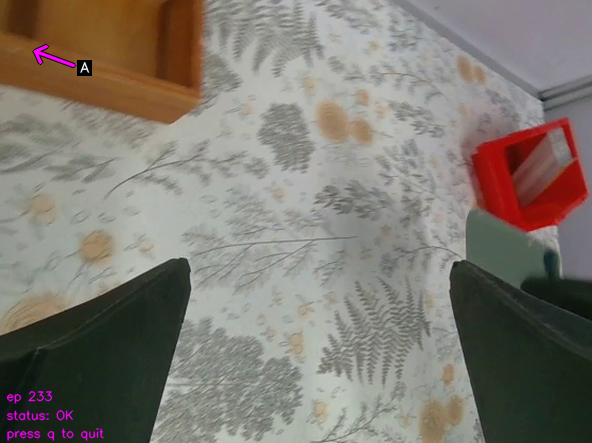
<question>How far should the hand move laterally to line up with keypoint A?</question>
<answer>Left by 14.4 cm.</answer>
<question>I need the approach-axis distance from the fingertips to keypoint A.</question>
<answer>12.4 cm.</answer>
